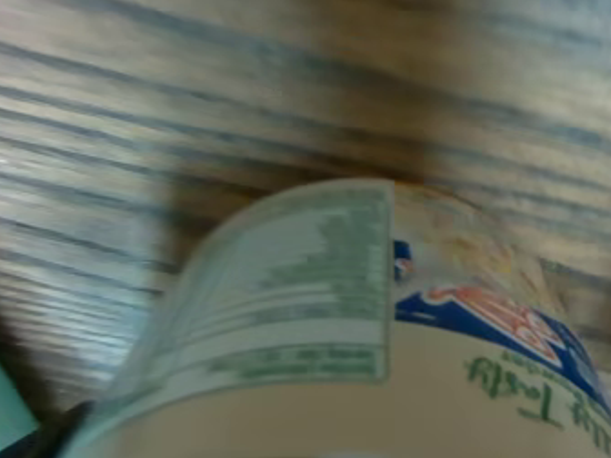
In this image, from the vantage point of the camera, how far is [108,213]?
0.331ft

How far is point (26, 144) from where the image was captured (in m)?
0.097

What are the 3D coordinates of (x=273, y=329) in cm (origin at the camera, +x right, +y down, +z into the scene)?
(-0.3, 1.1, 6.3)

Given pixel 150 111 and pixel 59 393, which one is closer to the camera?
pixel 150 111

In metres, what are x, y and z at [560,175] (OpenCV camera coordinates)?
(0.040, -0.008, 0.088)

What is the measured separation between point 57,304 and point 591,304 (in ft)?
0.309

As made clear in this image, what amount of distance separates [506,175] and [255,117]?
0.130 feet

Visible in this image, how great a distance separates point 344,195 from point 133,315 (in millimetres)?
47

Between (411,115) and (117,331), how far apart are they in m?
0.066

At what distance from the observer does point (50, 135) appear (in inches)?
3.79

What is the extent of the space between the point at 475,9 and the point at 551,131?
22 millimetres

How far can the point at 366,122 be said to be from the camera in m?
0.089

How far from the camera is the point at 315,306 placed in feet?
0.212

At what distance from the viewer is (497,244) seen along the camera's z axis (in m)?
0.086

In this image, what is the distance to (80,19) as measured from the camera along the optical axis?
8.8 cm

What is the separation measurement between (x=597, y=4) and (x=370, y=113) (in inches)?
1.38

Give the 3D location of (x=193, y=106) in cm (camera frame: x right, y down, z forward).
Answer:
(-1.7, -1.9, 9.1)

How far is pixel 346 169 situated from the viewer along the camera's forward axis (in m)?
0.092

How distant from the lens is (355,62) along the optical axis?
0.085 m

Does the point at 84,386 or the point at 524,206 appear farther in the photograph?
the point at 84,386

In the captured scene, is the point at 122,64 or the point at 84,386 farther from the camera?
the point at 84,386
